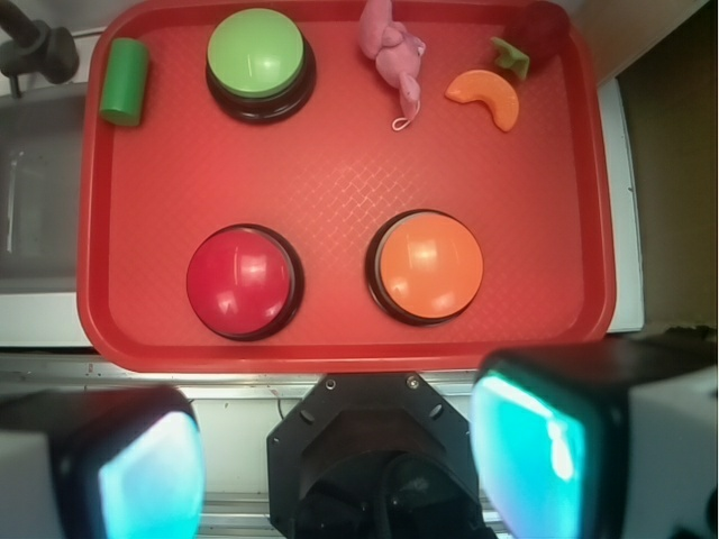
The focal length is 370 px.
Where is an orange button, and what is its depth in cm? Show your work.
Position in the image: (428, 265)
Edges: (430, 212), (430, 318)
Span in the image = 318 − 212 = 106 px
True span ≈ 7.1 cm
Depth = focal length × true span / span in the image = 370 × 7.1 / 106 = 24.8 cm
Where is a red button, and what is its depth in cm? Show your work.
Position in the image: (240, 277)
Edges: (201, 320), (278, 243)
Span in the image = √((278 − 201)² + (320 − 243)²) = 109 px
True span ≈ 7.3 cm
Depth = focal length × true span / span in the image = 370 × 7.3 / 109 = 24.8 cm
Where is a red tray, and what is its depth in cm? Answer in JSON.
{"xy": [337, 170], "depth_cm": 28.6}
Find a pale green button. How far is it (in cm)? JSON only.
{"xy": [257, 52], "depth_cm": 25.7}
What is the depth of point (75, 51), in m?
0.284
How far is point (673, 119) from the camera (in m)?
0.254
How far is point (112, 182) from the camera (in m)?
0.281
